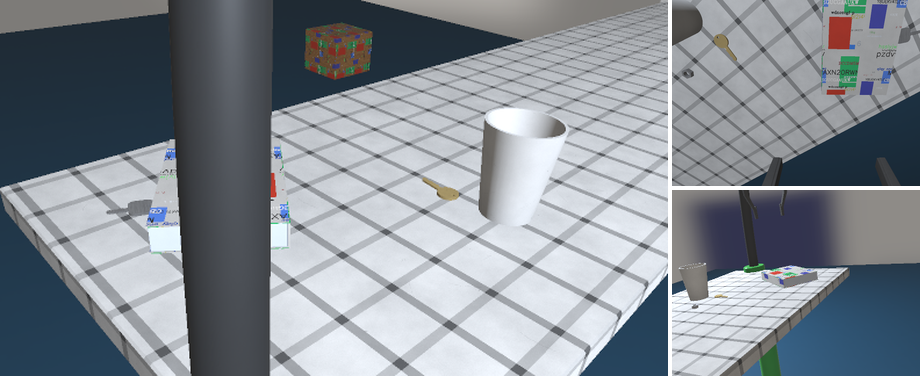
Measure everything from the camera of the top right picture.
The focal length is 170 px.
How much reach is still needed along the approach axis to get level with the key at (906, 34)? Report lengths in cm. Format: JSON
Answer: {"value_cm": 20.4}
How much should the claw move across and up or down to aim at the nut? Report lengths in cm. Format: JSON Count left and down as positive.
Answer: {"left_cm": 26.5, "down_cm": -0.9}
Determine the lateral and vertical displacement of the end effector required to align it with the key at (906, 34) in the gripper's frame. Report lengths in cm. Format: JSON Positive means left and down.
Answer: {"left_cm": -14.6, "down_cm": -8.1}
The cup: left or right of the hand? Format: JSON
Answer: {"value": "left"}
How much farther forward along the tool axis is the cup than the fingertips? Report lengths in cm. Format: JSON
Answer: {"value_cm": 13.4}
